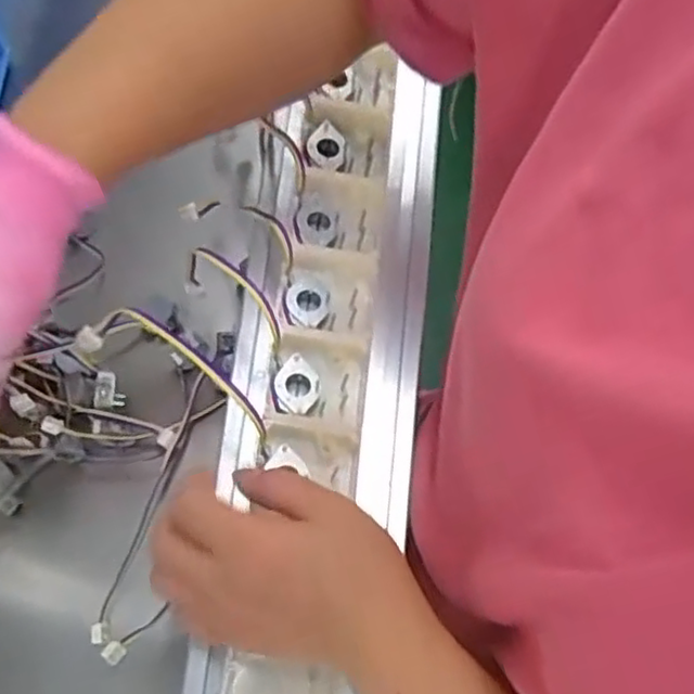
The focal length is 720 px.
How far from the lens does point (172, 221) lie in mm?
617

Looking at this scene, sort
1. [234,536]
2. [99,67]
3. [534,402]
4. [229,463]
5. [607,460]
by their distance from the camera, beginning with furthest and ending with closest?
[229,463], [99,67], [234,536], [534,402], [607,460]

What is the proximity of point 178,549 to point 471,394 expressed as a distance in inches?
5.54

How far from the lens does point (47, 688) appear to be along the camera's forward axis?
694 millimetres

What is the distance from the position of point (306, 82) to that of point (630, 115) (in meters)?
0.19

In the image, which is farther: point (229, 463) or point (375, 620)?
point (229, 463)

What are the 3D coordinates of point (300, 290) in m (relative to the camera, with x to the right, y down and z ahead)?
(-0.025, -0.026, 0.415)

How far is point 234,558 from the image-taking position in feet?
0.91

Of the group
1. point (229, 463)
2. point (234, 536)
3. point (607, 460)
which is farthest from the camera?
point (229, 463)

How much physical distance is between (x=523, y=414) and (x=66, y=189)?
214 millimetres

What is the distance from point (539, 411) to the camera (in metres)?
0.25

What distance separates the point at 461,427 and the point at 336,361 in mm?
101

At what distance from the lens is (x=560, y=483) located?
23.3 cm

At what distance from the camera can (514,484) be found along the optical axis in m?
0.26

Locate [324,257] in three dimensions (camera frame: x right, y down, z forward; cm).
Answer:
(-1.2, -4.3, 42.1)

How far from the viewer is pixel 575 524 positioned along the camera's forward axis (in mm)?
224

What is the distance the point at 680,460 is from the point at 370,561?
13.2cm

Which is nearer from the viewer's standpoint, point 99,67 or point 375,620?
point 375,620

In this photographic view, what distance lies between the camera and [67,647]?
0.72 m

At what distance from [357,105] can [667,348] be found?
0.30 metres

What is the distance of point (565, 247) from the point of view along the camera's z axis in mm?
248

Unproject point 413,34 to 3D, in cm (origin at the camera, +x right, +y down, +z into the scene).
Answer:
(2.9, -13.0, 35.6)

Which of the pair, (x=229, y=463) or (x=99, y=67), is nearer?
(x=99, y=67)
